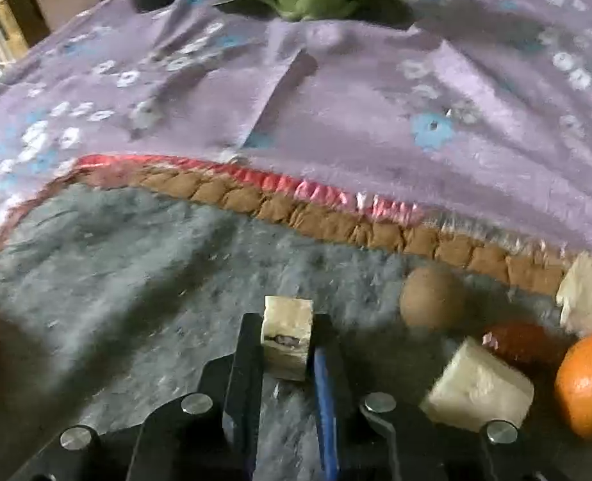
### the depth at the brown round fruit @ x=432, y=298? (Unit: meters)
Maybe 0.112 m.

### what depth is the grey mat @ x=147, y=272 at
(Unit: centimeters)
That's 14.6 cm.

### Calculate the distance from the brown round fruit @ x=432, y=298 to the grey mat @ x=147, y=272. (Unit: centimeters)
The distance is about 10.4 cm.

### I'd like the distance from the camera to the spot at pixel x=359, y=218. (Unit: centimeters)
Estimated at 15.0 cm.

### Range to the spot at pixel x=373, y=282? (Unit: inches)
I'd estimate 5.3 in.

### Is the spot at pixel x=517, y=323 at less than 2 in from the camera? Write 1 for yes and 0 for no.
0

